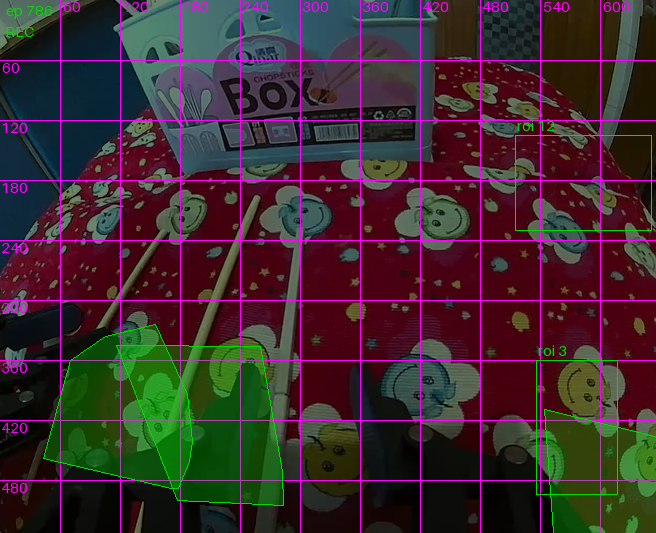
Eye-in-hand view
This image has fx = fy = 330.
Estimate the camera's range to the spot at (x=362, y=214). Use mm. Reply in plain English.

The distance from the camera to the spot at (x=362, y=214) is 173 millimeters.

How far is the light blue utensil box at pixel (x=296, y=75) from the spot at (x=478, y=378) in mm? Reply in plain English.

The distance of the light blue utensil box at pixel (x=296, y=75) from the spot at (x=478, y=378) is about 171 millimeters.

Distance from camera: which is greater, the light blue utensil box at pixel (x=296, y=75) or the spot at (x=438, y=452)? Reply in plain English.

Of the two, the light blue utensil box at pixel (x=296, y=75) and the spot at (x=438, y=452), the farther is the light blue utensil box at pixel (x=296, y=75).

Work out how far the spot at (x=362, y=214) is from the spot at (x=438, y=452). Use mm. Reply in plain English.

The spot at (x=438, y=452) lies at a distance from the spot at (x=362, y=214) of about 130 millimeters.

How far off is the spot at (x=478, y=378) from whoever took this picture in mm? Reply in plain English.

The camera is separated from the spot at (x=478, y=378) by 111 millimeters.

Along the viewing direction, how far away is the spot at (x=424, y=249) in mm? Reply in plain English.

By my estimate, the spot at (x=424, y=249) is 154 millimeters from the camera.

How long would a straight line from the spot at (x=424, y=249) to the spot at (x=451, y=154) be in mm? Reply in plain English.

The segment joining the spot at (x=424, y=249) and the spot at (x=451, y=154) has a length of 108 millimeters.

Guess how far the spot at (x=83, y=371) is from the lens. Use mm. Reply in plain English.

Measured from the camera, the spot at (x=83, y=371) is 115 millimeters away.

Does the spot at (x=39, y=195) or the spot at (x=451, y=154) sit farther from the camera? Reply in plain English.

For the spot at (x=39, y=195) versus the spot at (x=451, y=154), the deeper object is the spot at (x=39, y=195).

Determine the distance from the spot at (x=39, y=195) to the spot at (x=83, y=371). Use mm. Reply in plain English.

Going straight from the spot at (x=39, y=195) to the spot at (x=83, y=371) covers 553 millimeters.

